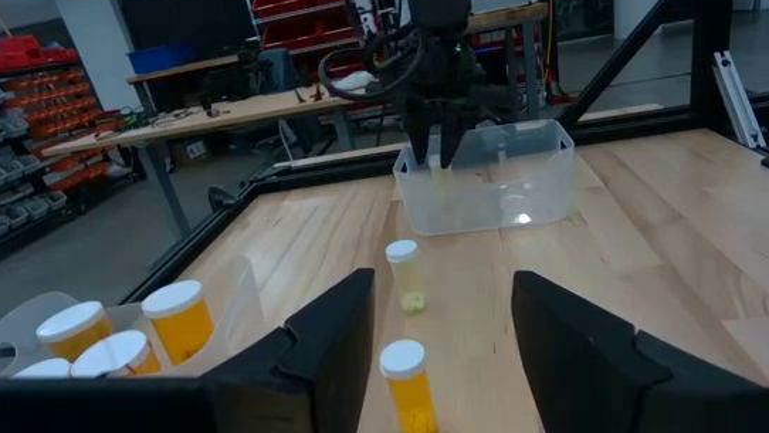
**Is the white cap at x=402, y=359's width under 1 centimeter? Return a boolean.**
false

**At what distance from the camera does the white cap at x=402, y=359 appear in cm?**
26.2

